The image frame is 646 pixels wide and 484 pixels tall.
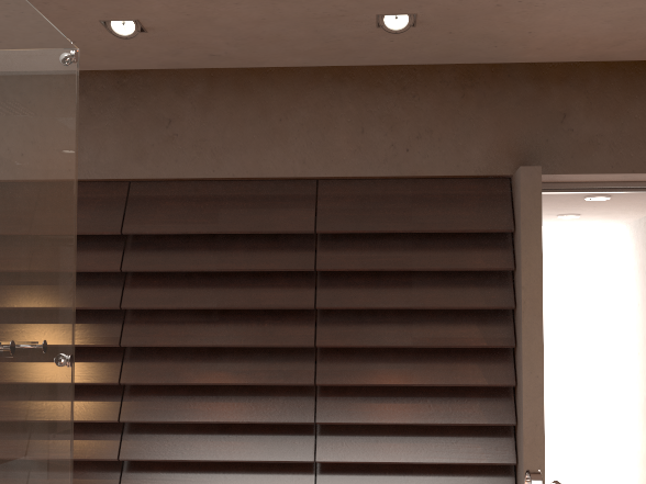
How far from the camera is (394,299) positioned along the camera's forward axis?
4819 mm

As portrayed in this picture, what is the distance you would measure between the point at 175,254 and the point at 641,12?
8.04 feet

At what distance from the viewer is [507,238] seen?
488 cm

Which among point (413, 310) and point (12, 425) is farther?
point (413, 310)

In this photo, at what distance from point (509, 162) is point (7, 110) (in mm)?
2810

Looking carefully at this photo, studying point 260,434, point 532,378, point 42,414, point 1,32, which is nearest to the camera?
point 1,32

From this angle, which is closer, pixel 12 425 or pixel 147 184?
pixel 12 425

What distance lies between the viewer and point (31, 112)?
2963 mm

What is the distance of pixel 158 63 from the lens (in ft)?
15.4

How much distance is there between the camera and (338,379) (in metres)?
4.79

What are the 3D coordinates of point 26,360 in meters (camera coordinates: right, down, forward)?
(-0.88, 0.35, 2.89)

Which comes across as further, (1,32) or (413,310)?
(413,310)

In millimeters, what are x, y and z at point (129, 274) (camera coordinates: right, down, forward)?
(-995, 170, 4989)

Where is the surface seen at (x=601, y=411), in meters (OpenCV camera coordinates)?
(1.45, 0.88, 5.04)

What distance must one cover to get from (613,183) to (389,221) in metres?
1.23

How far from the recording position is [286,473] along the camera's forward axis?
15.8ft

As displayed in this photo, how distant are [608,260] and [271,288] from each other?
1.77 metres

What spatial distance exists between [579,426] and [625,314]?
0.63 metres

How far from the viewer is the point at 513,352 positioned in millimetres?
4868

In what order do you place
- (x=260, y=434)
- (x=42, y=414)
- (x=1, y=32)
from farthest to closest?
(x=260, y=434) > (x=42, y=414) > (x=1, y=32)

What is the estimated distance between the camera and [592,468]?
5.02 metres

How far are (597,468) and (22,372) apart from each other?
325cm

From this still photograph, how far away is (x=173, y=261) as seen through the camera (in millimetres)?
4906
